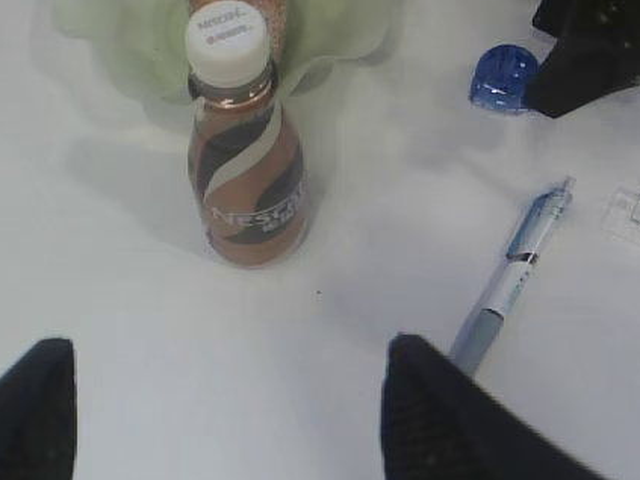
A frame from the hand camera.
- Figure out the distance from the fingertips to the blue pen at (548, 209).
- About 33 centimeters.
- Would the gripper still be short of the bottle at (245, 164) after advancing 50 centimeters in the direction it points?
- No
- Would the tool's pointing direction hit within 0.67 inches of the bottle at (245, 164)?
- No
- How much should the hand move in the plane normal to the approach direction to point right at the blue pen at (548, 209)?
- Right: 17 centimeters, down: 8 centimeters.
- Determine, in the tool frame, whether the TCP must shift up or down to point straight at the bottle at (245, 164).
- Down.
